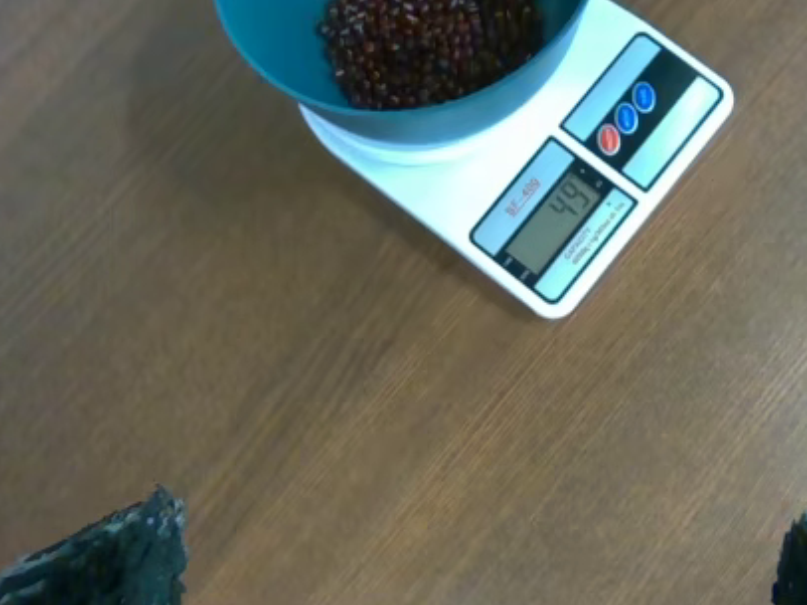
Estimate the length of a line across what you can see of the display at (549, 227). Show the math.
Physical size ≈ 5.1 cm
Edge pixels: (521, 262), (586, 183)
Size in pixels = √((586 − 521)² + (262 − 183)²) = 102 px
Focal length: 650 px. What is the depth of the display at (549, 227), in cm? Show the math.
Depth = focal length × physical size ÷ size in pixels = 650 × 5.1 ÷ 102 = 32.5 cm
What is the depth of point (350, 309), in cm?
34.3
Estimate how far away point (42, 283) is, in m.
0.369
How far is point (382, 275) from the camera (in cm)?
34.4
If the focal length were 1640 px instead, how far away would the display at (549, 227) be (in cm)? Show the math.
Depth = focal length × physical size ÷ size in pixels = 1640 × 5.1 ÷ 102 = 82.0 cm
